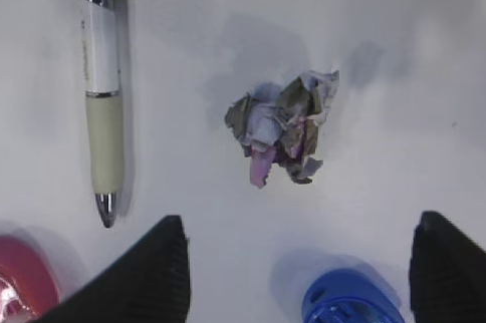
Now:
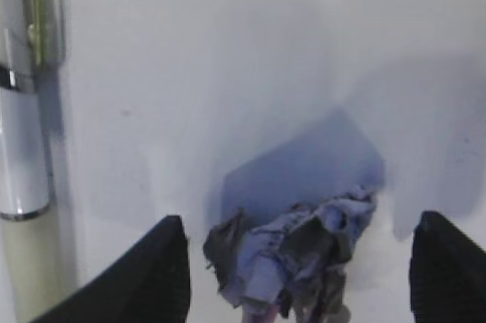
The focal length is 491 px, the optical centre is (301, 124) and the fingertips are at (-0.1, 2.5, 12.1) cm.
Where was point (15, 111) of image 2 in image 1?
[101, 21]
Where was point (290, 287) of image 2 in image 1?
[283, 139]
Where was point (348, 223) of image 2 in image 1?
[320, 85]
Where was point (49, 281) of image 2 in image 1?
[116, 141]
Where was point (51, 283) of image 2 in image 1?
[117, 142]
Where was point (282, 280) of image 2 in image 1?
[278, 134]
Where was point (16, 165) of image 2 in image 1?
[99, 57]
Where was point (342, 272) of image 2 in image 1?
[317, 124]
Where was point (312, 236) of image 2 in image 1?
[296, 93]
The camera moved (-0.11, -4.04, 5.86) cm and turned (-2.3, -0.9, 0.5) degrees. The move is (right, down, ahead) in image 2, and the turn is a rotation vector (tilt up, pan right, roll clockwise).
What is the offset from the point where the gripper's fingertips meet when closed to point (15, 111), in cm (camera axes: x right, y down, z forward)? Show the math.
In image 1: (101, 21)
Lens distortion: small
Without the rotation = (101, 21) rotated by (2.3, 0.9, -0.5) degrees = (107, 3)
Disparity in y = 3 - 111 = -108 px
Pixels from centre = 3 - 124 = -121 px
Depth = (focal length * move down - pixels from centre * move ahead) / disparity = (491 * (-4.04) - (-121) * 5.86) / (-108) = (-1983.64 - (-709.06)) / (-108) = -1274.58 / (-108) = 11.8 cm
Right of the camera = (x - centre x) * depth / focal length = (15 - 301) * 11.8 / 491 = -6.9 cm
Down from the camera = (y - centre y) * depth / focal length = (111 - 124) * 11.8 / 491 = -0.3 cm
From the fingertips = (right, down, depth) - fingertips = (-6.9, -0.3, 11.8) - (-0.1, 2.5, 12.1) = (-6.8, -2.8, -0.3) cm
If I closed now, would that point be between the fingertips? no
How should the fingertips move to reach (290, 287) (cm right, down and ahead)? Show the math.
In image 1: (283, 139)
Lens distortion: small
Without the rotation = (283, 139) rotated by (2.3, 0.9, -0.5) degrees = (291, 119)
Disparity in y = 119 - 287 = -168 px
Pixels from centre = 119 - 124 = -5 px
Depth = (focal length * move down - pixels from centre * move ahead) / disparity = (491 * (-4.04) - (-5) * 5.86) / (-168) = (-1983.64 - (-29.3)) / (-168) = -1954.34 / (-168) = 11.6 cm
Right of the camera = (x - centre x) * depth / focal length = (290 - 301) * 11.6 / 491 = -0.3 cm
Down from the camera = (y - centre y) * depth / focal length = (287 - 124) * 11.6 / 491 = 3.9 cm
From the fingertips = (right, down, depth) - fingertips = (-0.3, 3.9, 11.6) - (-0.1, 2.5, 12.1) = (-0.2, 1.4, -0.5) cm
If I closed now, would that point be between the fingertips? yes
